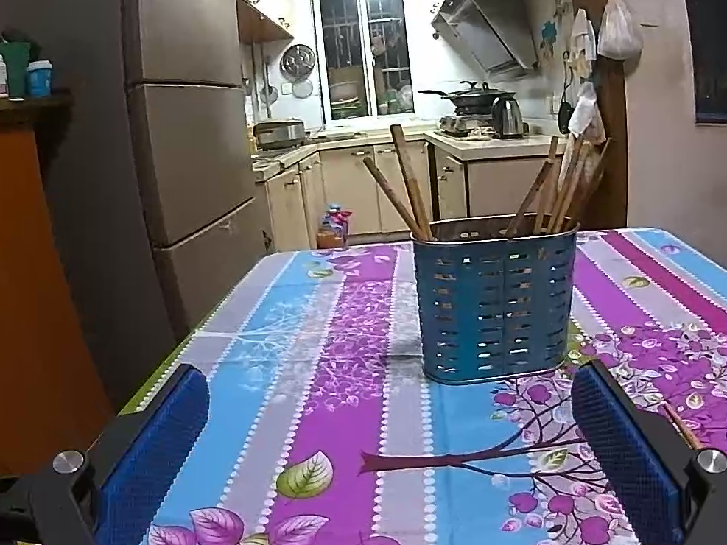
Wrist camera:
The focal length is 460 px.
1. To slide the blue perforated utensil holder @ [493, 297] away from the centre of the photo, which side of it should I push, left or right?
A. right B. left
B. left
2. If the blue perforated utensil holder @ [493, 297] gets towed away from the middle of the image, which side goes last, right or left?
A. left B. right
A. left
